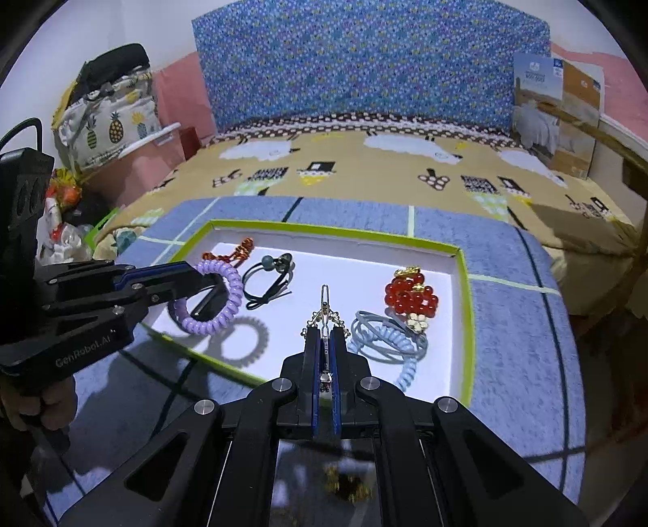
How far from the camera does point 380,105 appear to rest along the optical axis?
1.017m

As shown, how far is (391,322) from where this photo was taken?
0.185m

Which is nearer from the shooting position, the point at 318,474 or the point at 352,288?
the point at 318,474

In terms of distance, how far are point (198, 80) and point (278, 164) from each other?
1.049 meters

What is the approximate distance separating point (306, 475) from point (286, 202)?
32.5cm

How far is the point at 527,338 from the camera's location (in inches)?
6.13

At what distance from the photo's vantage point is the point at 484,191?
0.477m

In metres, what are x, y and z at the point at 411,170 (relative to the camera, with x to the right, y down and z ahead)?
(0.231, -0.261, 0.577)

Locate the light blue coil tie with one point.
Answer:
(388, 340)

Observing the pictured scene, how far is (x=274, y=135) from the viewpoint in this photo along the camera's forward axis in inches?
37.75

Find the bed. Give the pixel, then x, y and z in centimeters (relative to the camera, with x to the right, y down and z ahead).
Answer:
(364, 174), at (10.4, -24.0, 57.2)

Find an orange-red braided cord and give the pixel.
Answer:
(235, 251)

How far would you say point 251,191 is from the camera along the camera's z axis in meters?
0.534

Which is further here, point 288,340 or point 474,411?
point 288,340

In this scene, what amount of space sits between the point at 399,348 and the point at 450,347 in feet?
0.141

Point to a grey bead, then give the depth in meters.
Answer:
(267, 261), 0.243 meters

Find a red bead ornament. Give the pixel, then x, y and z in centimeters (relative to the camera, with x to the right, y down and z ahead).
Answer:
(411, 298), at (7.0, 2.0, 18.6)

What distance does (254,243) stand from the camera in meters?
0.277

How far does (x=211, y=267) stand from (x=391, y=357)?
14.2 cm

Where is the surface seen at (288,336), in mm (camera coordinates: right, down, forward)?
(-26, 51, 191)

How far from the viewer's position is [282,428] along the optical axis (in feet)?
0.211

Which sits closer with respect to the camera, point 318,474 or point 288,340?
point 318,474

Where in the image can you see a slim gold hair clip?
(324, 302)
